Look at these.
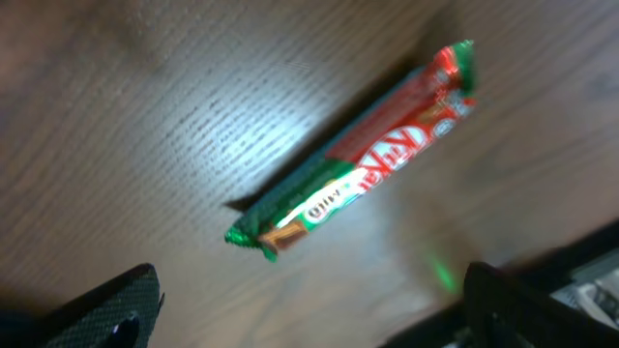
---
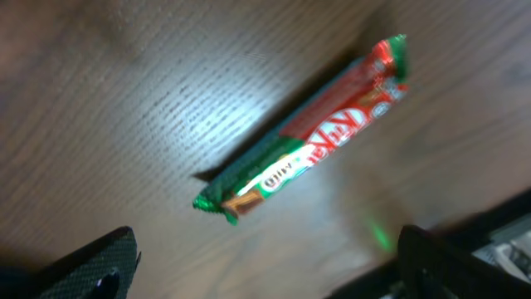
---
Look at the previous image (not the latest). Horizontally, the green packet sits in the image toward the right.
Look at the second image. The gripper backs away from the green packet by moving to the left.
